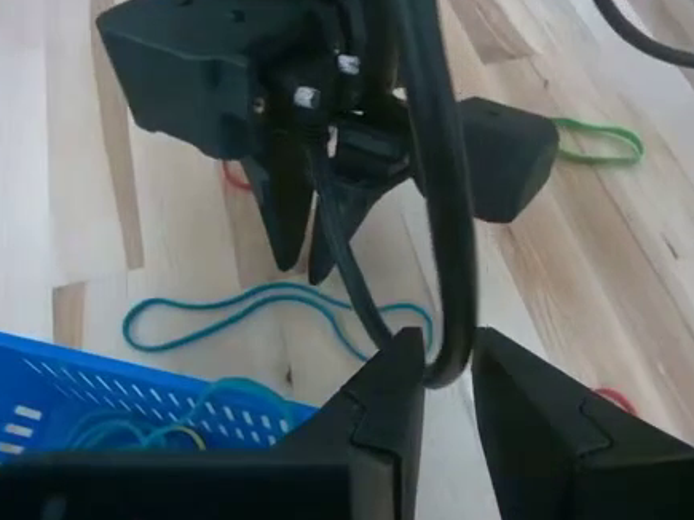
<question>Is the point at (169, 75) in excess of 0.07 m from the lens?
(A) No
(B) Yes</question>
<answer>B</answer>
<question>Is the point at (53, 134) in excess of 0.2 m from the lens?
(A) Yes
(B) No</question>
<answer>A</answer>
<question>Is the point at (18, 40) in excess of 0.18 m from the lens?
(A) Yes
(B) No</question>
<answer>A</answer>
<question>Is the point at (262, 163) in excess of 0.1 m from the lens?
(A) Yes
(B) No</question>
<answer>A</answer>
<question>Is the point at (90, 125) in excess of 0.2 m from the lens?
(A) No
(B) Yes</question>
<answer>B</answer>
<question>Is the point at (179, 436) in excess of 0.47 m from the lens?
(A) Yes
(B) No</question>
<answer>B</answer>
